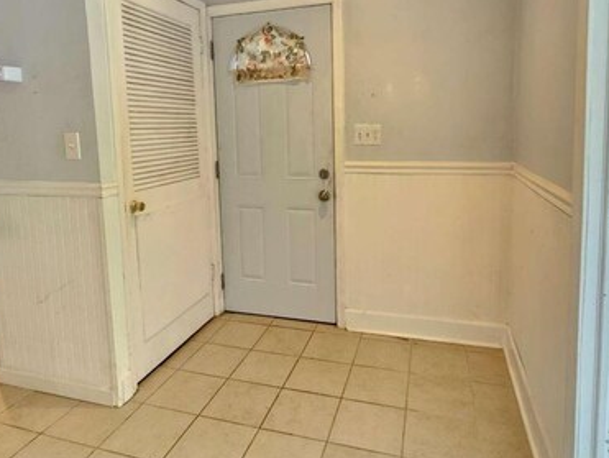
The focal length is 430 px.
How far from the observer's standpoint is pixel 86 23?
64.8 inches

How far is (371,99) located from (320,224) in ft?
2.62

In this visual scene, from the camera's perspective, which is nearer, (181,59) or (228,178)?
(181,59)

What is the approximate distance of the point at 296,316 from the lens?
111 inches

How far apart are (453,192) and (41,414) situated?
2266mm

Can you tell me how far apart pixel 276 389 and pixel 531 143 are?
1598mm

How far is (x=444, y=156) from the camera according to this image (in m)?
2.34

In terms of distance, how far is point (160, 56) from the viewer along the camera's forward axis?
2.12m

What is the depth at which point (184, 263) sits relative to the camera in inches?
99.0

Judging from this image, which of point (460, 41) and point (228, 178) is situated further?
point (228, 178)

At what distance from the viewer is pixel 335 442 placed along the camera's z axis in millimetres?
1814

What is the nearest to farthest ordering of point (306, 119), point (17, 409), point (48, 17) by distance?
point (48, 17) → point (17, 409) → point (306, 119)

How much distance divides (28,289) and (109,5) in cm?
137

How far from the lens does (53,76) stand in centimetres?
175

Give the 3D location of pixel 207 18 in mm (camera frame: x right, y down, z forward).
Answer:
(-597, -1298, 2459)

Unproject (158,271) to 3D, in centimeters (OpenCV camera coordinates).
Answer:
(-77, 21, 227)

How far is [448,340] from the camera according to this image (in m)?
2.57

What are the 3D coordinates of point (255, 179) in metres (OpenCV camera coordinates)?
(-0.31, -0.33, 2.66)

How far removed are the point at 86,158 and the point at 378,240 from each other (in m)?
1.61

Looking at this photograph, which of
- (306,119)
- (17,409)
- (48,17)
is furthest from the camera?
(306,119)

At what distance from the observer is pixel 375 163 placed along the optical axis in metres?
2.44

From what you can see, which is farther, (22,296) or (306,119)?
(306,119)

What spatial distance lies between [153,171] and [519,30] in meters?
1.96
